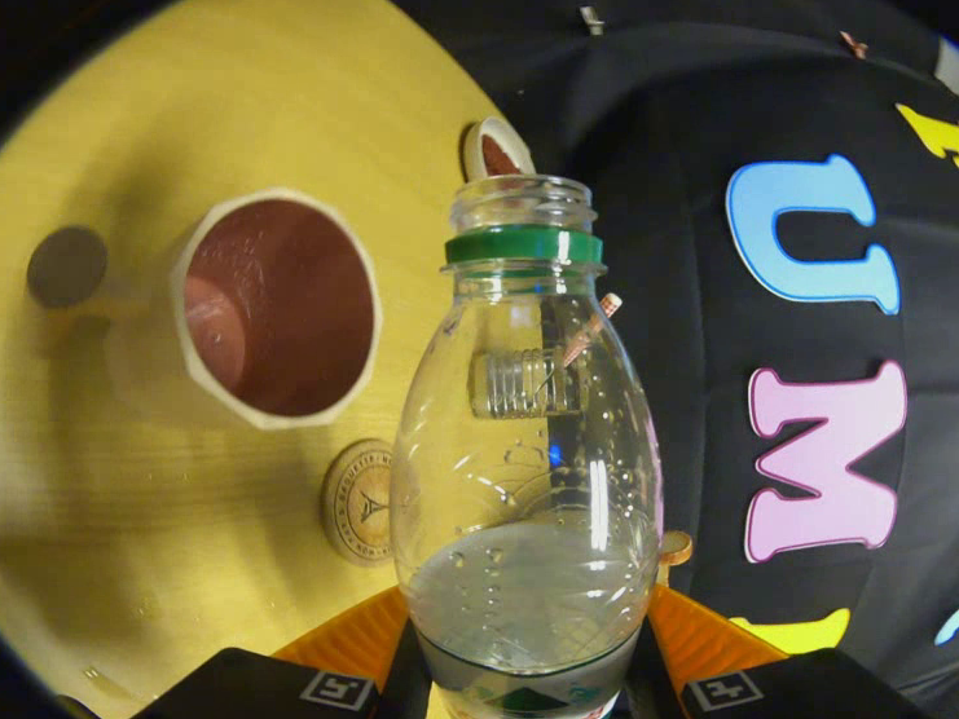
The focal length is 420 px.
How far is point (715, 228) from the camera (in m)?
0.597
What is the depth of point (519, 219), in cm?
7.8
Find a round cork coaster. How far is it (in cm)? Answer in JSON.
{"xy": [360, 472], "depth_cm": 25.8}
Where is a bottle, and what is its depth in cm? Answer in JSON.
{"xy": [527, 470], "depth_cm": 7.9}
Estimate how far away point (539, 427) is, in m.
0.079
